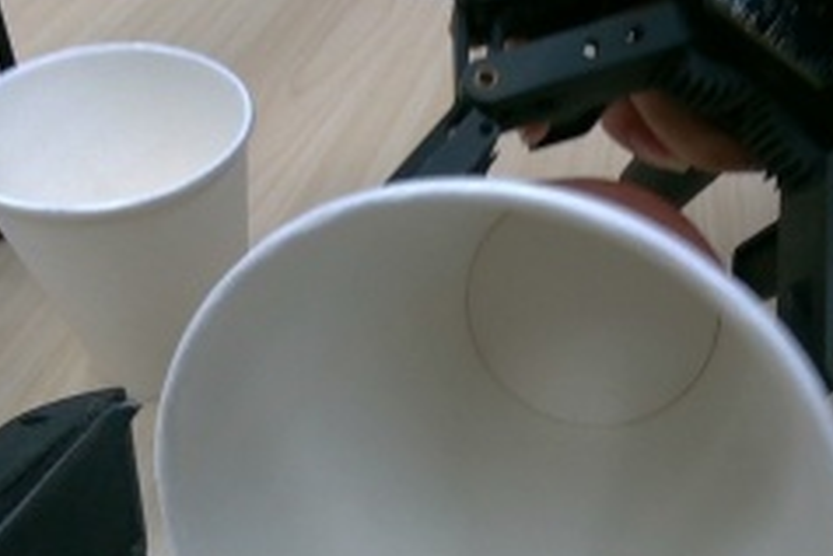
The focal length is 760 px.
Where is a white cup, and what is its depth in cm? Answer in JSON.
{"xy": [99, 134], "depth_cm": 22.8}
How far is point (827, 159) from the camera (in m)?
0.156
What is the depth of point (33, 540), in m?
0.067
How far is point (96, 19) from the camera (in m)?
0.401
